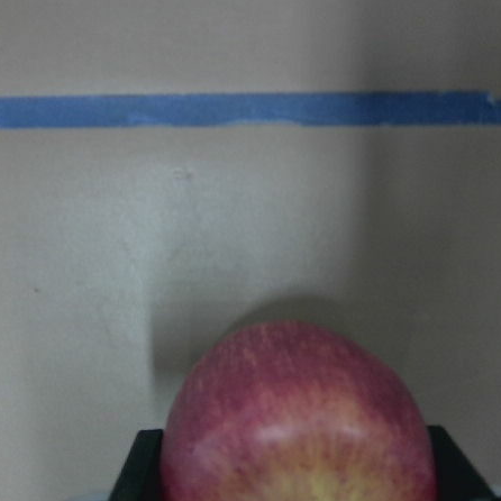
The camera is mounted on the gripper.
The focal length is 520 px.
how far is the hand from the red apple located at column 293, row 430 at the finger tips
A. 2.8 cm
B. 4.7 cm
B
